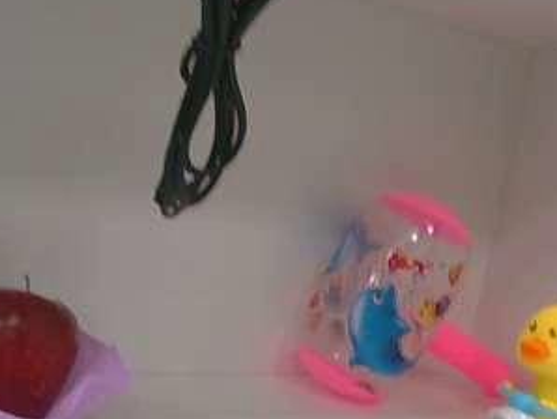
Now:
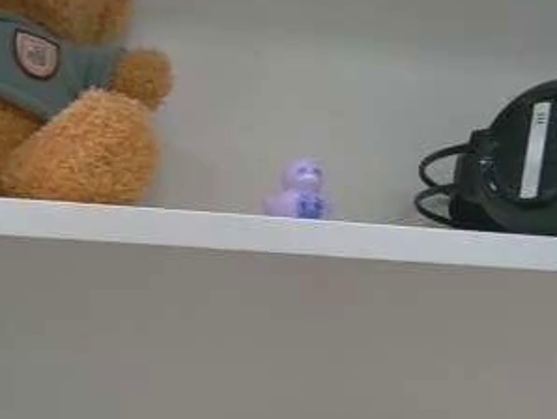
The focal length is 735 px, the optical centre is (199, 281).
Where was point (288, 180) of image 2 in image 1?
out of view
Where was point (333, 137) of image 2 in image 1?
out of view
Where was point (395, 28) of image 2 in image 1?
out of view
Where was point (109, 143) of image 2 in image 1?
out of view
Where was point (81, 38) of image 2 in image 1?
out of view
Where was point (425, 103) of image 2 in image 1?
out of view
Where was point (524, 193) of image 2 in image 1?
out of view
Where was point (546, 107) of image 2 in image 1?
out of view
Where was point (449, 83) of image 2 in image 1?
out of view
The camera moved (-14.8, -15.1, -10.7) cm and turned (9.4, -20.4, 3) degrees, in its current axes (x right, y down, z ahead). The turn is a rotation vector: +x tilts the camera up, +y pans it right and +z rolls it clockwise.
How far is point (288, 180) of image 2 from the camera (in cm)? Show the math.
Match in image 1: out of view, so can't triangulate
Depth by eye ≈ 46.1 cm
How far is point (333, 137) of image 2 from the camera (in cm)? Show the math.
Match in image 1: out of view, so can't triangulate
Depth by eye ≈ 61.1 cm
